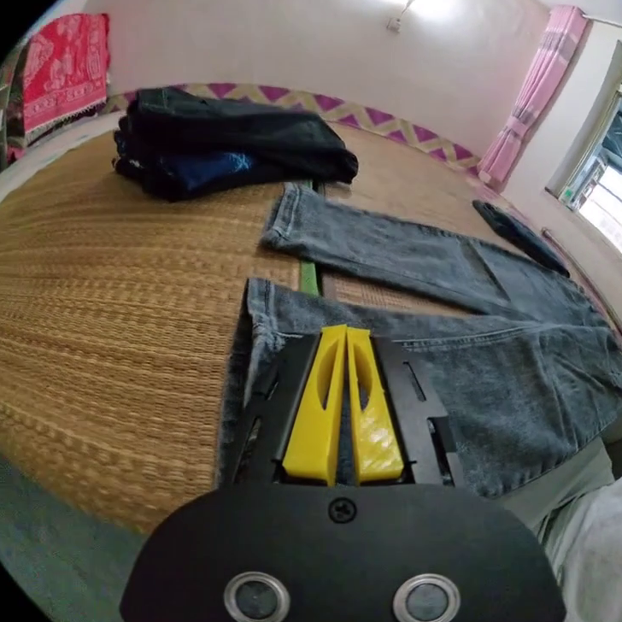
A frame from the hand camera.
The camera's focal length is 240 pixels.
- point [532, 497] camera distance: 13.8 cm
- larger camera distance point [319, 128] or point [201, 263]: Point [319, 128]
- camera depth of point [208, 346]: 18.6 cm
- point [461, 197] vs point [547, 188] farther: Point [547, 188]
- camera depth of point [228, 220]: 30.9 cm
